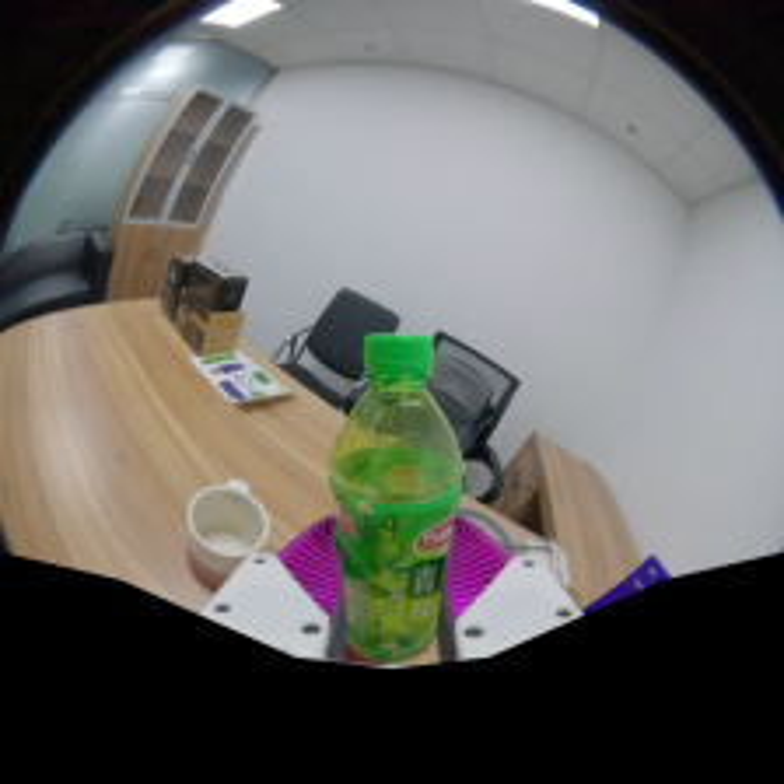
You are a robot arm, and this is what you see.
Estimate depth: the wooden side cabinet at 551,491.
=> 75.1 cm
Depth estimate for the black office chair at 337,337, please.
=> 146.9 cm
